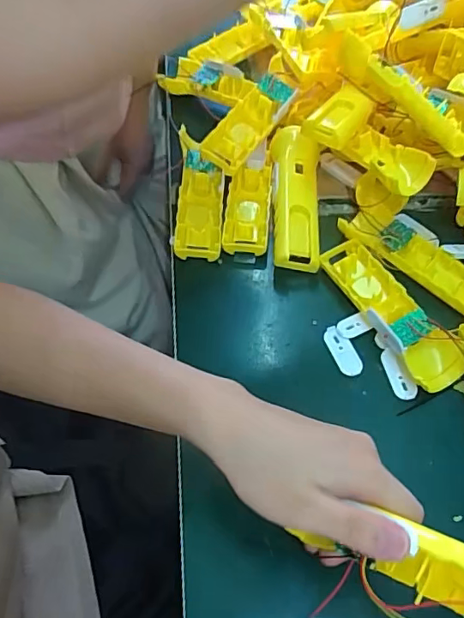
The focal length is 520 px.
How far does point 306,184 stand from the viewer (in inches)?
20.63

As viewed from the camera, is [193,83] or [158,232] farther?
[158,232]

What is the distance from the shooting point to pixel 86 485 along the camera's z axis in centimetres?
45.9

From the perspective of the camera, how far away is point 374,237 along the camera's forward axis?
481 mm

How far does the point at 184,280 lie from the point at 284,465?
0.28 m

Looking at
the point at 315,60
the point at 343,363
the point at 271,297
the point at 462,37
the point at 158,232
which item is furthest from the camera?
the point at 158,232

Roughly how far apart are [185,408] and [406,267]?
276mm

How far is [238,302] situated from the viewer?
1.589ft

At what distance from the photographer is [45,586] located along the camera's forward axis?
38.3 centimetres

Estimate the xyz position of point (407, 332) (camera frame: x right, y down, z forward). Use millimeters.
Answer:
(146, 21, 415)

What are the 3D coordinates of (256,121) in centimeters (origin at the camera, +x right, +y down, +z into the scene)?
(3.0, -18.6, 56.3)

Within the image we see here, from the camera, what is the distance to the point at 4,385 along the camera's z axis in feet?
1.23

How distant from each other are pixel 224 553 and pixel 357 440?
0.14 m

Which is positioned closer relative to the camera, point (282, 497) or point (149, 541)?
point (282, 497)

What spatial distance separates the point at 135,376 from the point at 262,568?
0.16m

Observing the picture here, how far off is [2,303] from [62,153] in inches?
8.66

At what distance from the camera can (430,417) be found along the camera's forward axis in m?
0.39

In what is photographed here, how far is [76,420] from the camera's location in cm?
48.1

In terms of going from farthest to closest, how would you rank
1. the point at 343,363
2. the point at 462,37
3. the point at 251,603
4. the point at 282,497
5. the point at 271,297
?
the point at 462,37 > the point at 271,297 > the point at 343,363 > the point at 251,603 > the point at 282,497

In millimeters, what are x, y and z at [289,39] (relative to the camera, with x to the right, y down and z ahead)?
(69, -293, 622)

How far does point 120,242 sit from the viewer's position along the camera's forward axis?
0.65 metres

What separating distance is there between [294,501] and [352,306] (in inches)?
9.84
